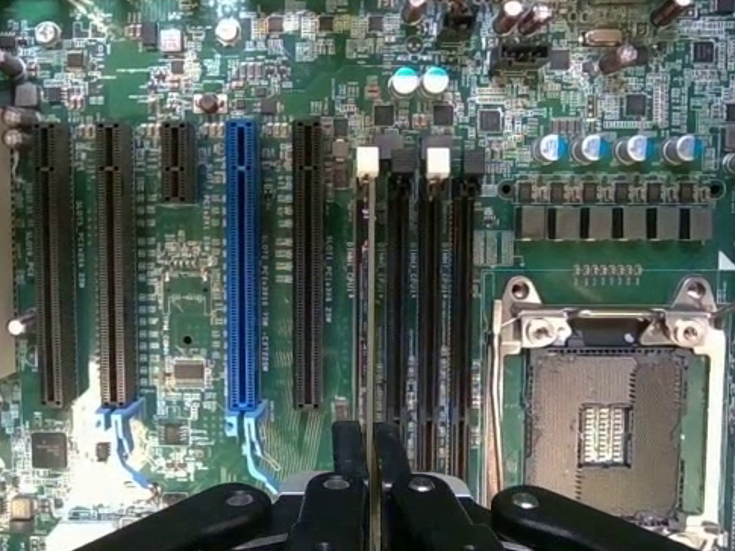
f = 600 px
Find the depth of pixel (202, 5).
18.4 centimetres
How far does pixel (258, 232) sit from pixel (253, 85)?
4.7 centimetres
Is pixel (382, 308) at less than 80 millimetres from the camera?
no
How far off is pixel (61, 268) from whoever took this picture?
18.1 centimetres
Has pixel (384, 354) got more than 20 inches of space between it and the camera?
no
